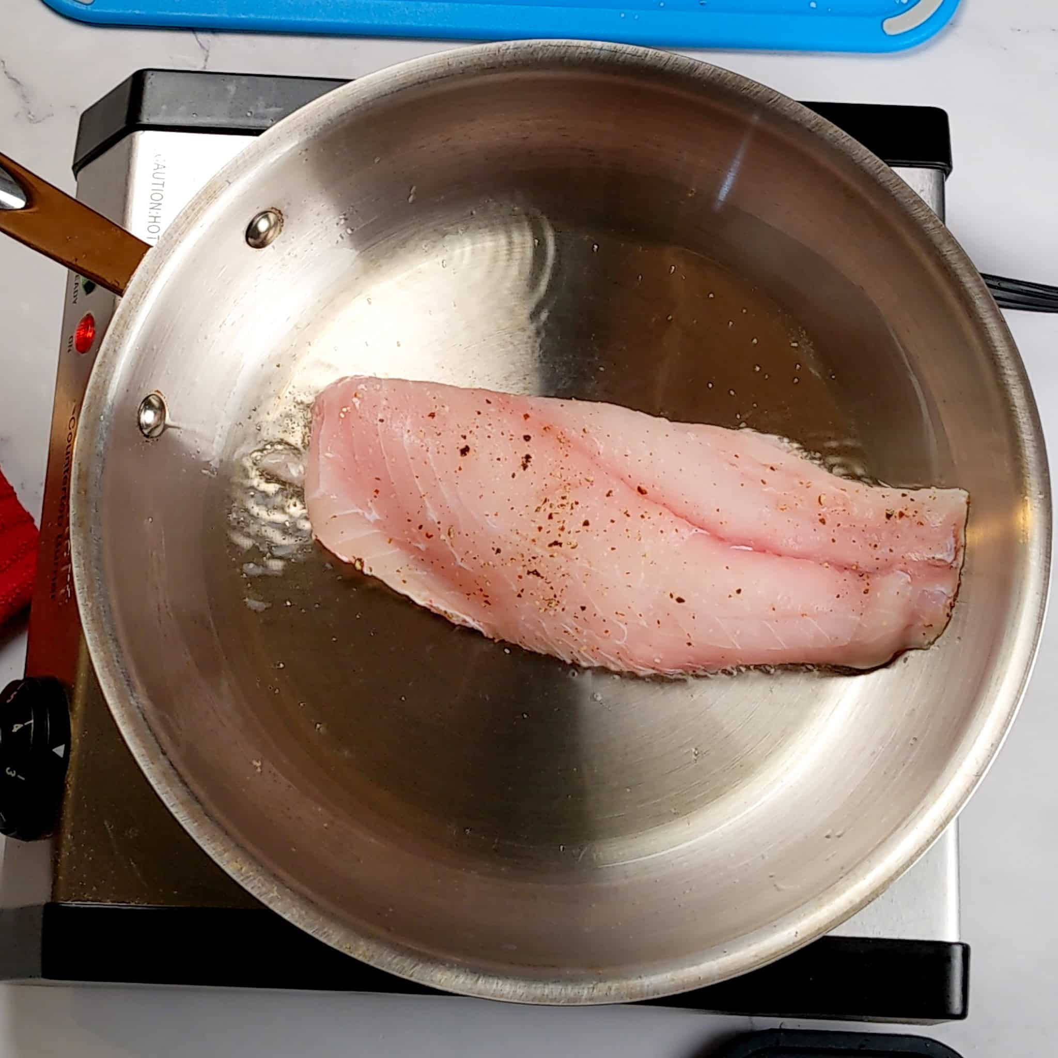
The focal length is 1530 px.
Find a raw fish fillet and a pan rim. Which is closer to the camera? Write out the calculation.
Raw fish fillet: at (623, 531), depth ≈ 46.7 cm
Pan rim: at (433, 966), depth ≈ 41.8 cm
Depths: 41.8 < 46.7
Closer to the camera: pan rim
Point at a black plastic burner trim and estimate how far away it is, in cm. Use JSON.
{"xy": [289, 95], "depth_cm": 49.4}
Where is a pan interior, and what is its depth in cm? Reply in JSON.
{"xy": [471, 724], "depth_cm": 47.9}
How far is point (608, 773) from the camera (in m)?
0.478
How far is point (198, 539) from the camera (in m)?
0.476
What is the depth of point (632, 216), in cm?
50.4
